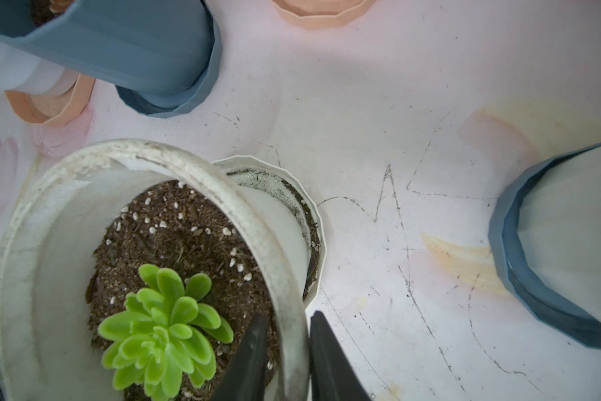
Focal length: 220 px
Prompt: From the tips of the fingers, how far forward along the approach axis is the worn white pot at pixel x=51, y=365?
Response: 1.1 cm

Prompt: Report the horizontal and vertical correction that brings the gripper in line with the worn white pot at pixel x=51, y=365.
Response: 13.5 cm to the left, 5.0 cm down

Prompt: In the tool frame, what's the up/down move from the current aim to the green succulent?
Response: 2.2 cm down

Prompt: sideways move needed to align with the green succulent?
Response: 6.1 cm to the left

